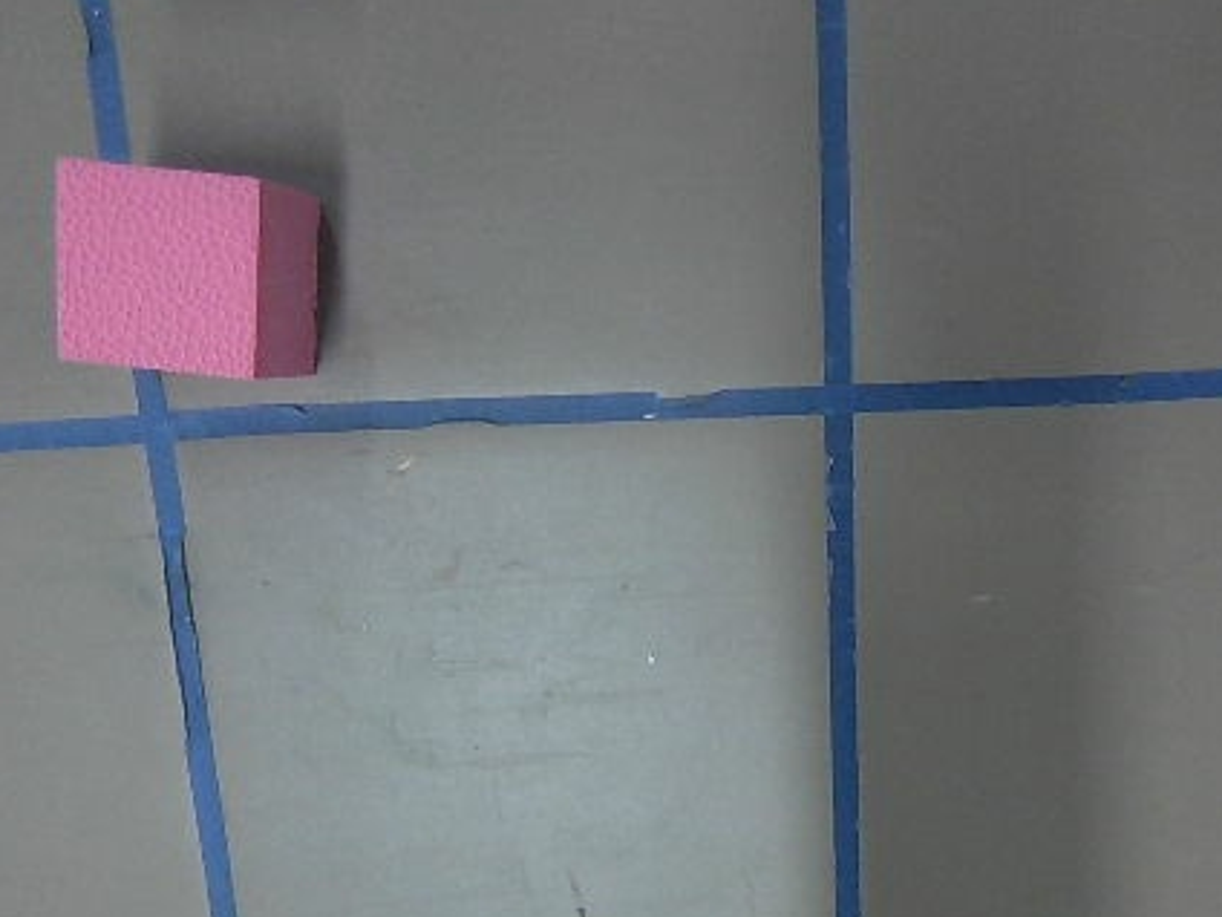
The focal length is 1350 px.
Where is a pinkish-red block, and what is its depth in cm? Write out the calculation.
Pixel: (188, 269)
Opposite edges: (59, 258), (314, 284)
Apparent span = √((314 - 59)² + (284 - 258)²) = 256 px
Real span ≈ 7.6 cm
Distance from the camera = focal length × real span / apparent span = 1350 × 7.6 / 256 = 40.1 cm
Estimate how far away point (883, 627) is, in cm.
50.0
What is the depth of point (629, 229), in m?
0.463
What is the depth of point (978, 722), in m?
0.510
